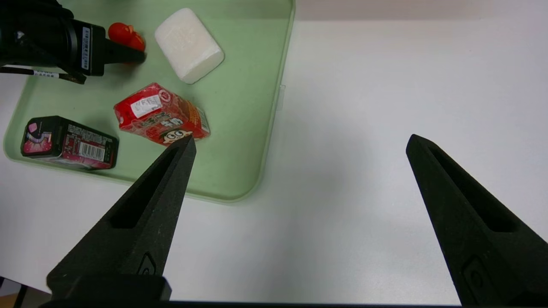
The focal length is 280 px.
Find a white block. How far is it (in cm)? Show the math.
Location: (189, 46)
Endpoints: (168, 59), (207, 31)
Size in pixels = √((207 - 168)² + (59 - 31)²) = 48 px
Actual size ≈ 5.7 cm
Depth = focal length × actual size / size in pixels = 280 × 5.7 / 48 = 33.2 cm
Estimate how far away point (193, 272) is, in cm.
28.9
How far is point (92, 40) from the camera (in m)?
0.293
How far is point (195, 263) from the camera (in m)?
0.291
